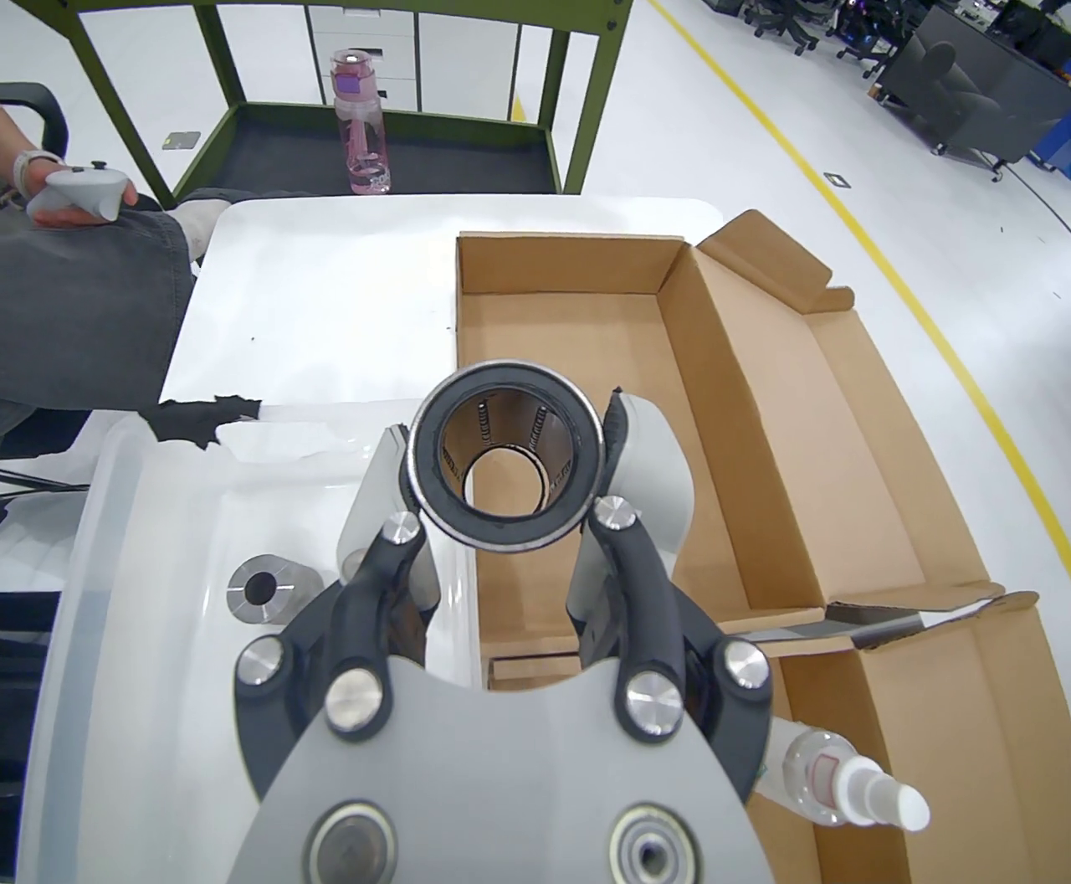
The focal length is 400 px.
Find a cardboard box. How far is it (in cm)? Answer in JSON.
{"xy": [823, 498], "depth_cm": 27.6}
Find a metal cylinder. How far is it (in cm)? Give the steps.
Location: (269, 588)
Opposite edges: (263, 624), (284, 559)
Size in the image = √((284 - 263)² + (624 - 559)²) = 68 px
Actual size ≈ 3.6 cm
Depth = focal length · actual size / size in the image = 400 · 3.6 / 68 = 21.2 cm
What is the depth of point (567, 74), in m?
2.051
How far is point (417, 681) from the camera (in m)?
0.060
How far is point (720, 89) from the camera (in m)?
2.170
